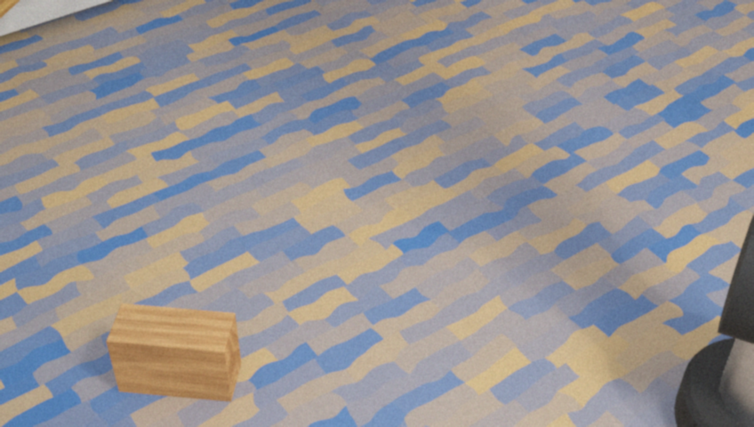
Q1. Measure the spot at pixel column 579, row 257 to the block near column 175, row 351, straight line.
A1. Somewhere around 34.1 centimeters.

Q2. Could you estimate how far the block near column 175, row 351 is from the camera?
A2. Somewhere near 67.5 centimeters.

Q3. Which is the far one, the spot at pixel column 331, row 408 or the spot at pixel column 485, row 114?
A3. The spot at pixel column 485, row 114 is further.

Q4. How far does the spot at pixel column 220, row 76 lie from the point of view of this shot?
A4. About 101.0 centimeters from the camera.

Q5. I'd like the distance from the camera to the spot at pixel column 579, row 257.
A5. Looks like 81.9 centimeters.

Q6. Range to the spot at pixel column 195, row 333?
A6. Estimated at 68.1 centimeters.

